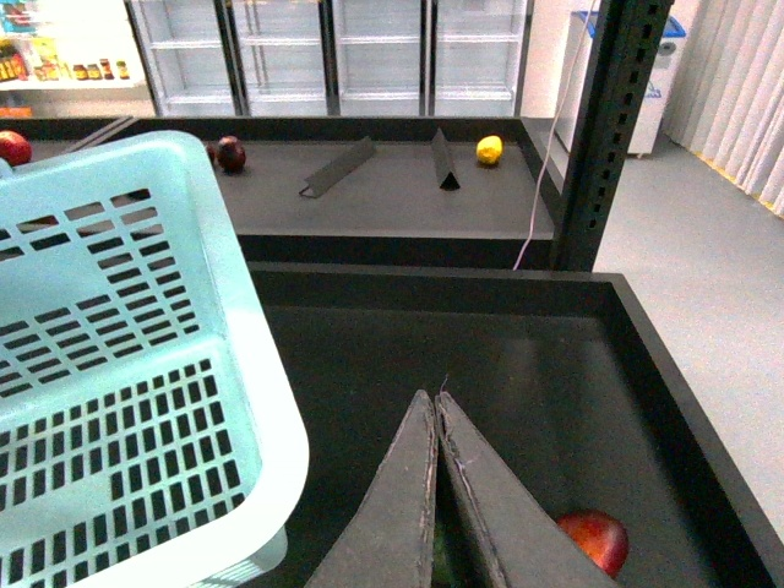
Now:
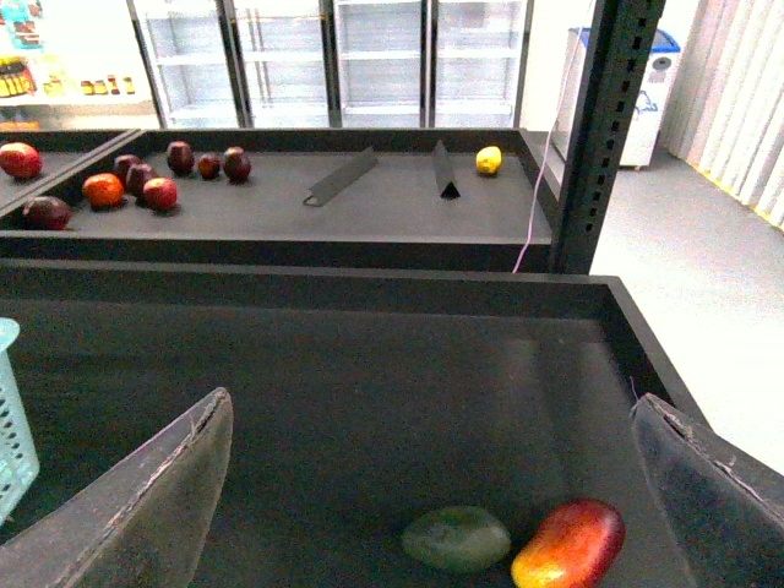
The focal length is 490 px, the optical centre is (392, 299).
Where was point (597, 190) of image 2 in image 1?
[602, 185]
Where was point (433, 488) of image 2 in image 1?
hidden
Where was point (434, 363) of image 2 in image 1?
[433, 363]
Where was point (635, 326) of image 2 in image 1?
[639, 326]
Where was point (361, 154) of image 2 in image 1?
[359, 143]
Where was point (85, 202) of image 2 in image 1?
hidden
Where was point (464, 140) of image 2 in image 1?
[464, 128]
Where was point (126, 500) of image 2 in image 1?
on the gripper
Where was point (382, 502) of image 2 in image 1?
hidden
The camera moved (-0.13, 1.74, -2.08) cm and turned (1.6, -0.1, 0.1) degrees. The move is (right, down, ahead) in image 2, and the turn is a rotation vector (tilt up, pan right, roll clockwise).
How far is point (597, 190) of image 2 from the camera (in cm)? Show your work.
In image 1: (602, 185)
Lens distortion: small
Without the rotation = (602, 185) rotated by (-1.6, 0.1, -0.1) degrees = (602, 199)
Disparity in y = 199 − 190 = 9 px, too small to triangulate
Depth ≈ 72.3 cm
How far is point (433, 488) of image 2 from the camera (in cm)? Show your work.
In image 1: hidden, so can't triangulate
Depth ≈ 54.5 cm
